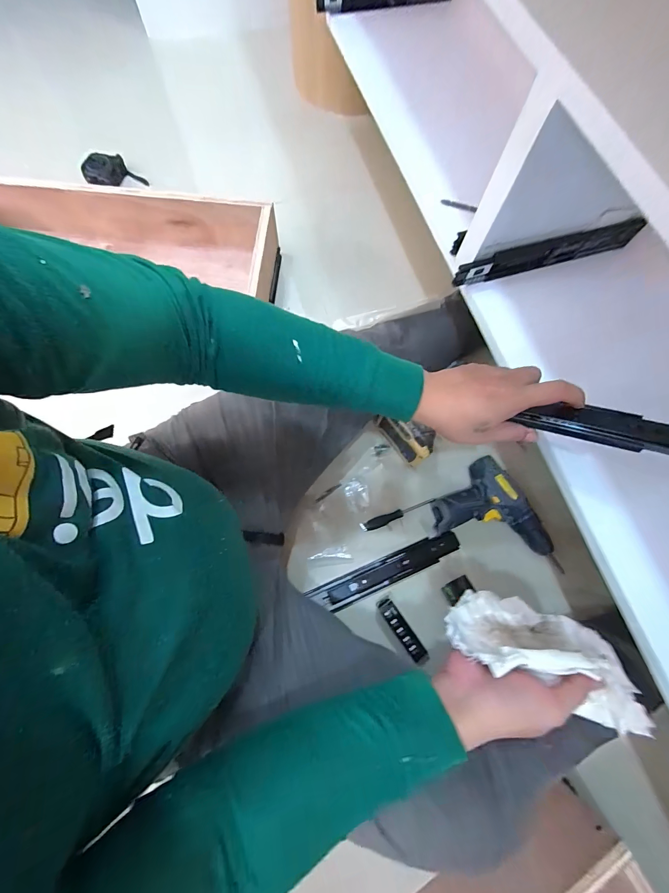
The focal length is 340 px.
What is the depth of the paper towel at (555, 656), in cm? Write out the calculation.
Edge pixels: (445, 626), (655, 727)
Actual size ≈ 24.6 cm
Size in pixels = sqrt((655 - 445)^2 + (727 - 626)^2) = 233 px
Depth = focal length * actual size / size in pixels = 340 * 24.6 / 233 = 35.9 cm
